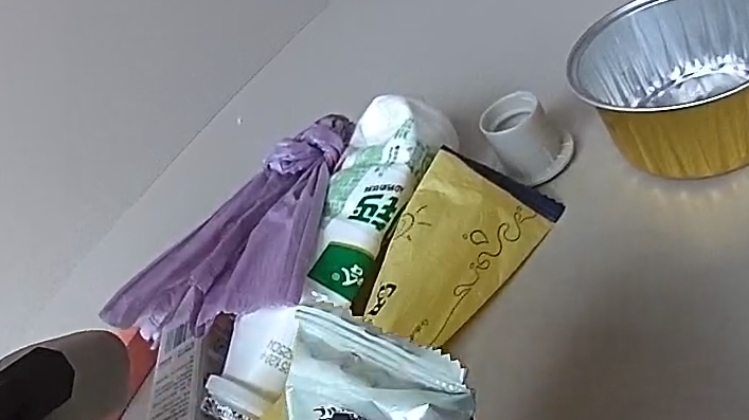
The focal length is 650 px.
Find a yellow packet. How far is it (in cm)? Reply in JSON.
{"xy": [462, 238], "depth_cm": 20.3}
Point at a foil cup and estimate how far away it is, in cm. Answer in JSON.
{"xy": [685, 71], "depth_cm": 22.5}
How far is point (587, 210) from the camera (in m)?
0.216
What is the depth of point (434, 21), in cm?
40.1
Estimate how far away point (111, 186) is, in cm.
48.1
